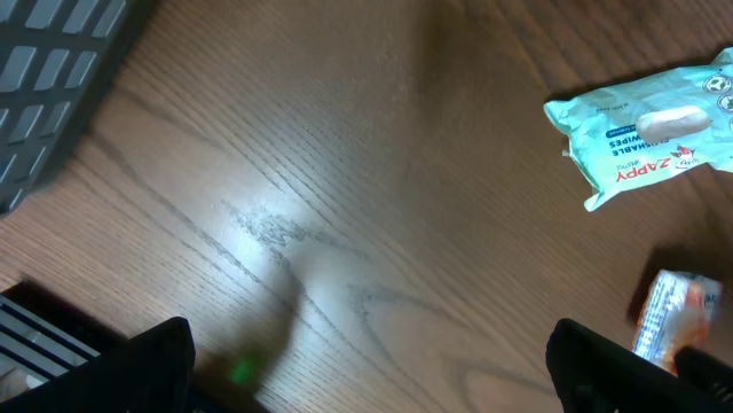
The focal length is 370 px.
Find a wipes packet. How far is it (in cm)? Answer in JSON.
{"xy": [647, 126], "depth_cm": 23.9}
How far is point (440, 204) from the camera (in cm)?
29.1
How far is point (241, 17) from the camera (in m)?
0.257
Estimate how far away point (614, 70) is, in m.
0.262
